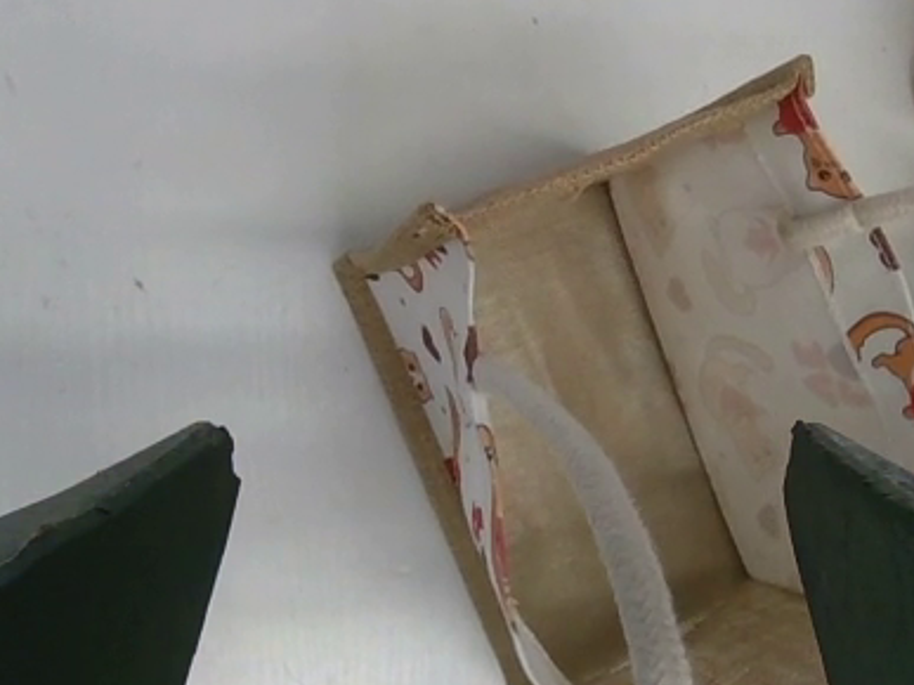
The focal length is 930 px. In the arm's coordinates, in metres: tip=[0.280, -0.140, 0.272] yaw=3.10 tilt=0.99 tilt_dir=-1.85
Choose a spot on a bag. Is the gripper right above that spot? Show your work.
Bag: pixel (629, 320)
Going straight down, the gripper lands at: (315, 411)
Gap right in the picture ≈ 0.141 m
Gap up in the picture ≈ 0.042 m
Picture right, in the arm's axes = (cos(yaw), sin(yaw)) = (cos(3.10), sin(3.10)) = (-0.999, 0.042)
Picture up, in the arm's axes = (-sin(yaw), cos(yaw)) = (-0.042, -0.999)
Move = gap right * picture right + gap up * picture up = 0.141 * (-0.999, 0.042) + 0.042 * (-0.042, -0.999) = (-0.143, -0.036) m
Target = tip + move = (0.280, -0.140) + (-0.143, -0.036) = (0.137, -0.176) m
Distance to move = sqrt((-0.143)^2 + (-0.036)^2) = 0.147 m
Lined up (within 0.02 m)? 0.147 >= 0.02, so no
